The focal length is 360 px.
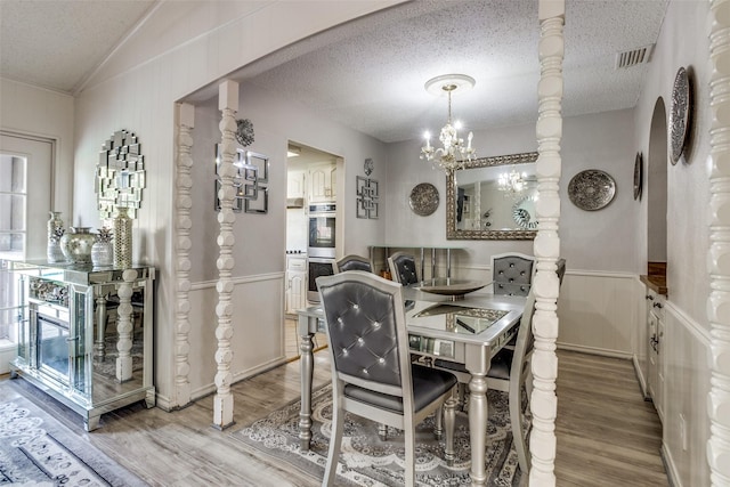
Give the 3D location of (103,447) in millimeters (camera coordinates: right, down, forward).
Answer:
(-1526, 1190, 2119)

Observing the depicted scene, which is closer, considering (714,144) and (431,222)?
(714,144)

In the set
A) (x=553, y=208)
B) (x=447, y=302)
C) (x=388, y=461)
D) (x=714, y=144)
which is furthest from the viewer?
(x=447, y=302)

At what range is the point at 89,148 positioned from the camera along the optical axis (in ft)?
11.0

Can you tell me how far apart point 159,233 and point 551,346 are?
103 inches

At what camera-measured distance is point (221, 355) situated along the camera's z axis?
2.37 m

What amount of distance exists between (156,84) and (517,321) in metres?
2.97

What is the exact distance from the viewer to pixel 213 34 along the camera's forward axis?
93.7 inches

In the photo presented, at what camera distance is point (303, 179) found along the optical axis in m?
5.39

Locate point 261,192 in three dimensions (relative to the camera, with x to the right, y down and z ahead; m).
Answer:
(-0.94, -0.47, 3.32)

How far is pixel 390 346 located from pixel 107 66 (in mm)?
3415

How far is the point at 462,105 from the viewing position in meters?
3.69

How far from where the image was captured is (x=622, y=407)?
8.74ft

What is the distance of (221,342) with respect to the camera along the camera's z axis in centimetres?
238

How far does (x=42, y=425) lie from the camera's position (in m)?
2.34

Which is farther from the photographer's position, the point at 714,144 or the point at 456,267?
the point at 456,267

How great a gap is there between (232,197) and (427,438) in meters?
1.96

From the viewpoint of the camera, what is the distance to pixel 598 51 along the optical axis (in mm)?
2607

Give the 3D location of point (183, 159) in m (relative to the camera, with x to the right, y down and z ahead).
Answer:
(-1.30, -0.60, 2.59)

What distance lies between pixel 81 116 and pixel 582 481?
4766 millimetres

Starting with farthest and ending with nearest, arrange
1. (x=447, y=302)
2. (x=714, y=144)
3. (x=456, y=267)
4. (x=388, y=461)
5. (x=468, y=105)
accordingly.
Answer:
(x=456, y=267) > (x=468, y=105) > (x=447, y=302) > (x=388, y=461) > (x=714, y=144)

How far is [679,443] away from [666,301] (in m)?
0.71
